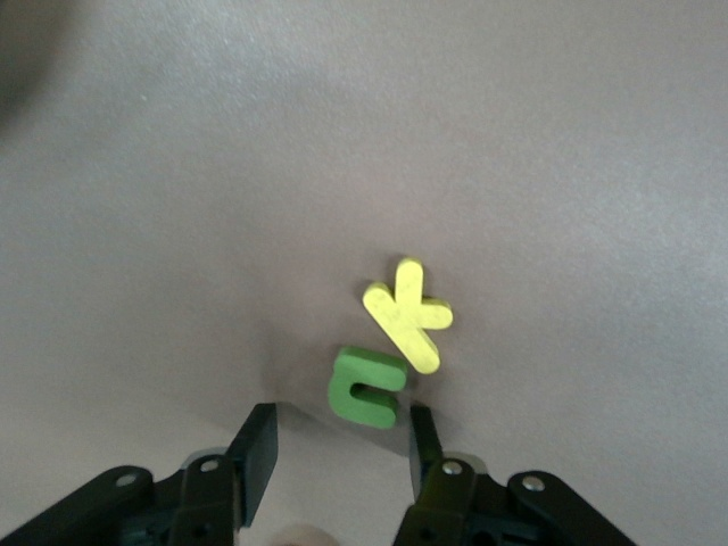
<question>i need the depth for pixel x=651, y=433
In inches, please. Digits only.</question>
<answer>5.8</answer>
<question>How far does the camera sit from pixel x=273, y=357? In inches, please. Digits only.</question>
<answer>6.1</answer>
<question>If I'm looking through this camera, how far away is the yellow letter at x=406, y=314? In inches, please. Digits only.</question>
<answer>5.5</answer>
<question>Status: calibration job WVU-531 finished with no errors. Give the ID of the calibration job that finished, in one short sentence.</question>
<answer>The calibration job's ID is WVU-531.</answer>
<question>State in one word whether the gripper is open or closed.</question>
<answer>Open</answer>
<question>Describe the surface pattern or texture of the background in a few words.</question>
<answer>Plain, with a fine grain</answer>
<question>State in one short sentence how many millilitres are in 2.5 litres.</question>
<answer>There are 2,500 millilitres in 2.5 litres.</answer>
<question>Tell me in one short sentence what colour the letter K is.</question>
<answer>The letter K is yellow.</answer>
